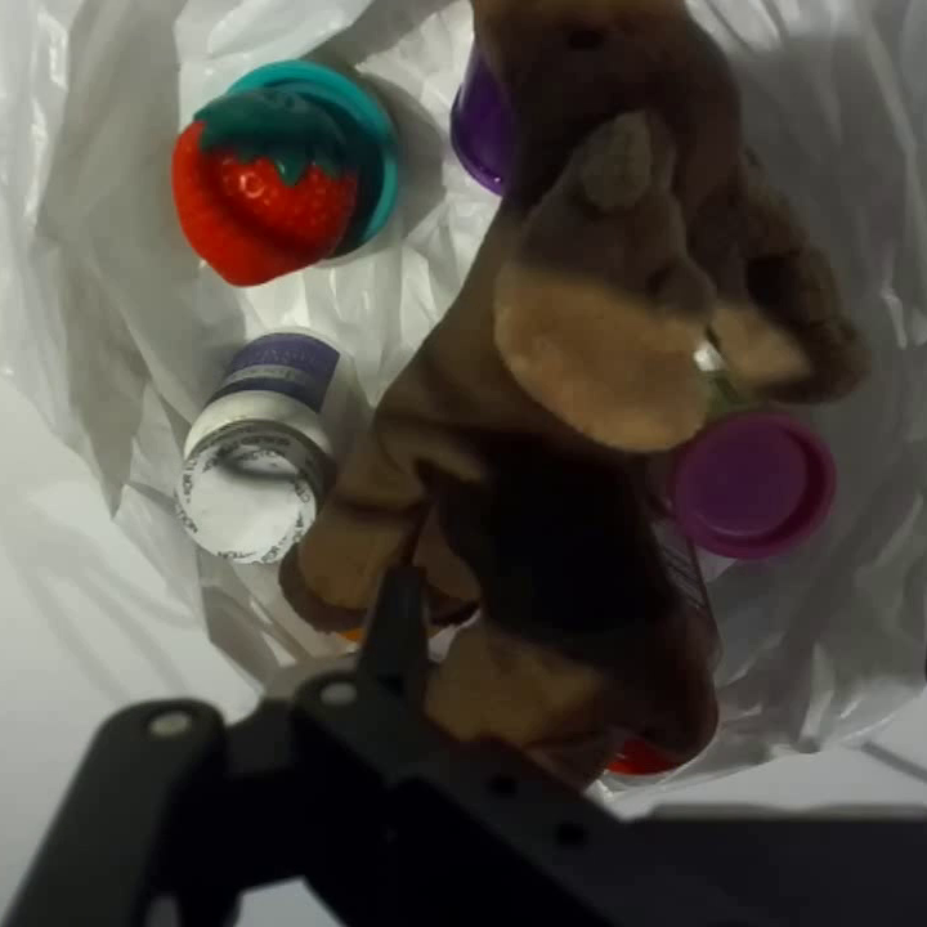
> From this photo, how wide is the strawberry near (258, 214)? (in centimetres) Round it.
~4 centimetres.
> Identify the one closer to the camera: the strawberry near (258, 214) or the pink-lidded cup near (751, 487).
The strawberry.
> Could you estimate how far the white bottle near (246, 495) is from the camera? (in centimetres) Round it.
~26 centimetres.
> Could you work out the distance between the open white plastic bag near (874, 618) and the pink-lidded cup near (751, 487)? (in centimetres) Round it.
~6 centimetres.
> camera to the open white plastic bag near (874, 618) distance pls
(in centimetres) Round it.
~29 centimetres.
